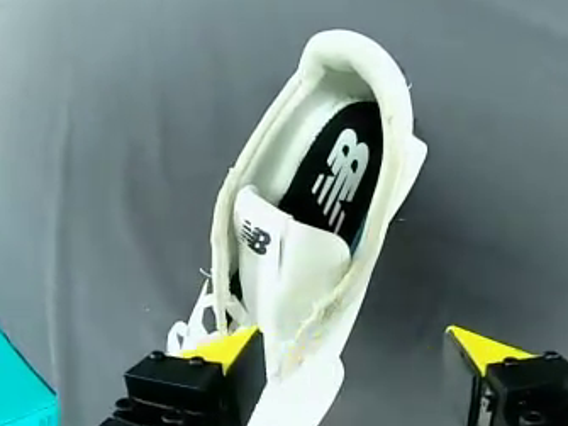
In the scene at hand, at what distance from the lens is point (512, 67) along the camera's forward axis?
0.728 feet

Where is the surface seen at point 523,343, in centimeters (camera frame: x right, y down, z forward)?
(16.6, 9.8, 20.3)

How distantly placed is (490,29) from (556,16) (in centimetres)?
7.8

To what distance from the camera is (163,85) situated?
29.1cm

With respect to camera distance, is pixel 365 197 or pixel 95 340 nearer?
pixel 365 197

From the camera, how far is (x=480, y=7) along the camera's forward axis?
232 millimetres

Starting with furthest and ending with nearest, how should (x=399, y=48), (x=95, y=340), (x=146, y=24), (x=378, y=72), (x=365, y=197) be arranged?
(x=146, y=24), (x=95, y=340), (x=399, y=48), (x=365, y=197), (x=378, y=72)

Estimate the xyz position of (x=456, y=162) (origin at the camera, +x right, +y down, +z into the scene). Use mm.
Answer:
(120, -35, 228)

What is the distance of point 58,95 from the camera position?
33.0 centimetres

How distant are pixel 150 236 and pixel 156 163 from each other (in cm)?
5.9

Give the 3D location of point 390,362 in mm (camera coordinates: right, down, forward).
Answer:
(70, 105, 226)

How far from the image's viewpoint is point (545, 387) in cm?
6.4

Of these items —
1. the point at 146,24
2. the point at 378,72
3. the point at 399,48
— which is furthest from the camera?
the point at 146,24

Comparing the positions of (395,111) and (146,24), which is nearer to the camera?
(395,111)

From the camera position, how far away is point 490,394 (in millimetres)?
74

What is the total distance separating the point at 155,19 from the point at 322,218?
0.270m

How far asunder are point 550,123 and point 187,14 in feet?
1.092

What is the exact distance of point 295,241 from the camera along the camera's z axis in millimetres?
121

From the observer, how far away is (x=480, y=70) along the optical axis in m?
0.228

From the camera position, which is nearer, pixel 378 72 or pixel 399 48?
pixel 378 72

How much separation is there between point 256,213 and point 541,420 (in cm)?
11.0

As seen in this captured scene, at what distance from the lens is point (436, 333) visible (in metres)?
0.220
